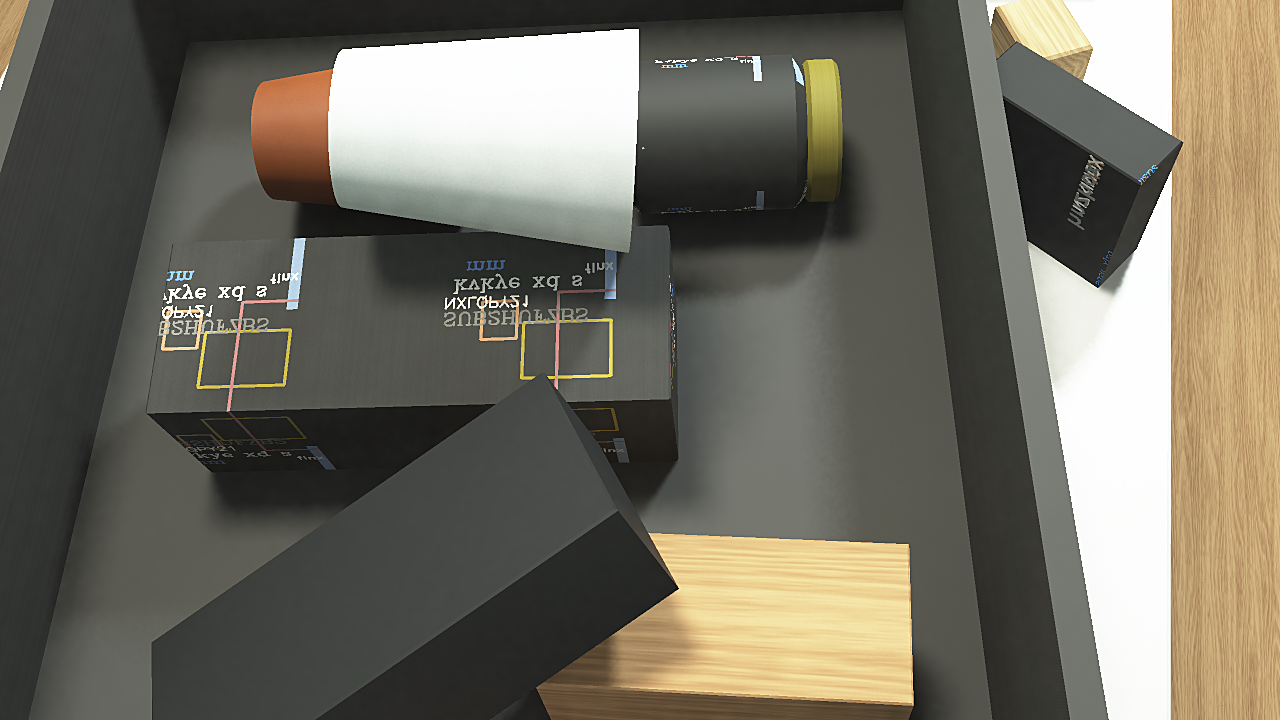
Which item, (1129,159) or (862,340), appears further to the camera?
(862,340)

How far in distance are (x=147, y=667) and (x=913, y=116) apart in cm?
42.8

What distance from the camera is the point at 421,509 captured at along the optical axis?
0.439m

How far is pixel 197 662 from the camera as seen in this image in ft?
1.444

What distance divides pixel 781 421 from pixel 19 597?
0.317 metres

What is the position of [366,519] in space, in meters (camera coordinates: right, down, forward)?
(-0.092, 0.054, 0.451)

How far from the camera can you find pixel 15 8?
1.999m

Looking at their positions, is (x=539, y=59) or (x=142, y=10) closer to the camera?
(x=539, y=59)

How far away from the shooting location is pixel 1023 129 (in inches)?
22.27

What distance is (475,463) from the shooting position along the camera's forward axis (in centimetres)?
44.2

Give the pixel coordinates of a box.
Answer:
(409, 344)

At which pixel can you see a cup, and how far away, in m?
[492,134], 0.472 m

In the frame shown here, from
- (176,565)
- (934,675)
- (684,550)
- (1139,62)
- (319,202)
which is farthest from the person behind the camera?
(1139,62)

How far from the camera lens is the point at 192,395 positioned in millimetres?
519

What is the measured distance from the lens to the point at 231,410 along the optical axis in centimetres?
51.5

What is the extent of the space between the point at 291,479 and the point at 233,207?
6.15 inches

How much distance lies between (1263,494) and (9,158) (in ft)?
4.440

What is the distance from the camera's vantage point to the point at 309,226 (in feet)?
2.117

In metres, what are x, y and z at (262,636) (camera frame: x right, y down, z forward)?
(-0.122, 0.090, 0.432)
